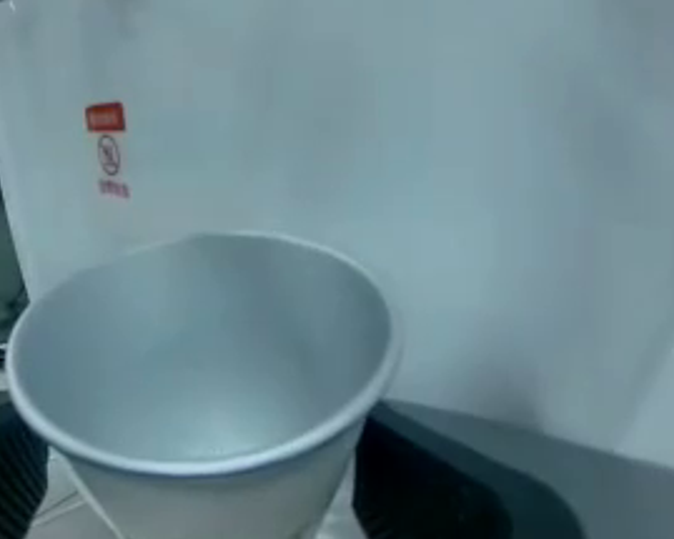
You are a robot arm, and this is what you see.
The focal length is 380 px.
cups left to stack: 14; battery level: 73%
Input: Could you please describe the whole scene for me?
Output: A large, pale paper-style cup with a rolled rim is seen from above at an angle, and it looks empty. Dark gripper fingers are on either side of it. Behind it is a plain, pale surface with a small red marking and a circular symbol on it.
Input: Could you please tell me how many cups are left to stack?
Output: There are 14 cups left to stack.
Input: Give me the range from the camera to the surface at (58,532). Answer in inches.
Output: 16.6
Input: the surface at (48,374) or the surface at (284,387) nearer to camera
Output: surface at (48,374)
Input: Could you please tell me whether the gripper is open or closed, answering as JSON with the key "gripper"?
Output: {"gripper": "open"}
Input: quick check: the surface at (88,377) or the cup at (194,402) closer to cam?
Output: surface at (88,377)
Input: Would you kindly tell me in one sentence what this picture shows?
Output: The picture shows a close view of a pale, empty-looking cup between dark gripper fingers, in front of a light-coloured surface with a small red sign.
